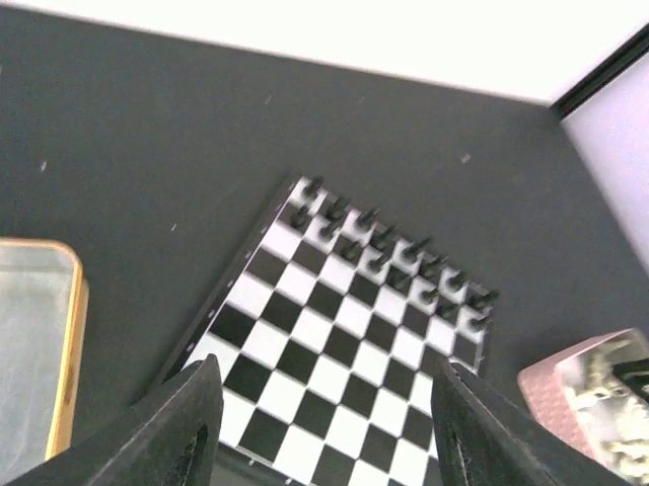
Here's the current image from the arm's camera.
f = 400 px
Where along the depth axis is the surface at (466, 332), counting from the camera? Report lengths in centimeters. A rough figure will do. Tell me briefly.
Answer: 42 cm, roughly.
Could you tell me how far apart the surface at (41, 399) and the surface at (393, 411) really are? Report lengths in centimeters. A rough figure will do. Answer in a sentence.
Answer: I'd say 27 cm.
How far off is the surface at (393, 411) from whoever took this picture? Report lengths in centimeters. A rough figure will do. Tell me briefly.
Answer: Maybe 35 cm.
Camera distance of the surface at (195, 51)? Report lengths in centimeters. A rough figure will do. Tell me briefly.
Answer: Estimated at 48 cm.
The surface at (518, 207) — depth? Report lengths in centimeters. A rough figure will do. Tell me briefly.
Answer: 58 cm from the camera.
